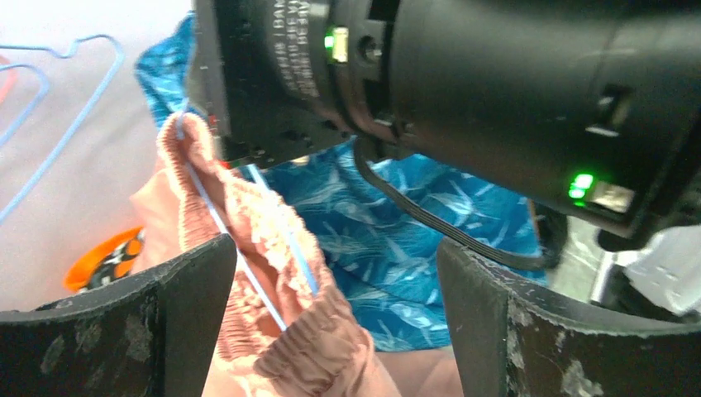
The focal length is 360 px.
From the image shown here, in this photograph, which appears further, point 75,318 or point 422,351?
point 422,351

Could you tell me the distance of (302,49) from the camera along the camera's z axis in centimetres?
8.8

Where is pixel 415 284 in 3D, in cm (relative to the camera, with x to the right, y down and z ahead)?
(10.1, 12.7, 54.5)

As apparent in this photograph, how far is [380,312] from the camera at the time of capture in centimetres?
54.8

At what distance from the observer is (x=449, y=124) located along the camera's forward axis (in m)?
0.07

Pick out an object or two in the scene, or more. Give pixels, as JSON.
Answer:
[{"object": "salmon shorts", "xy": [276, 249]}]

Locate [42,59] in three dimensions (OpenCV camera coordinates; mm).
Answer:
(-411, -190, 472)

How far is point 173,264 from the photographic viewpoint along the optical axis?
0.348 ft

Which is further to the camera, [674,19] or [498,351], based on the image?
[498,351]

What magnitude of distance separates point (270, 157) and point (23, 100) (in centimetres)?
54.3

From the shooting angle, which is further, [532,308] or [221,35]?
[221,35]

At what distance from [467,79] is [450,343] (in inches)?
21.09

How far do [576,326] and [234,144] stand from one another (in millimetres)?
108

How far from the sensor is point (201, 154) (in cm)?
29.7

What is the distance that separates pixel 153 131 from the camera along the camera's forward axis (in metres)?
0.62

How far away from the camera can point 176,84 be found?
0.41 metres

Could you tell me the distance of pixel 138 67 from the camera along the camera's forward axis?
1.348 ft

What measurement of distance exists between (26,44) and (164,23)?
0.603ft
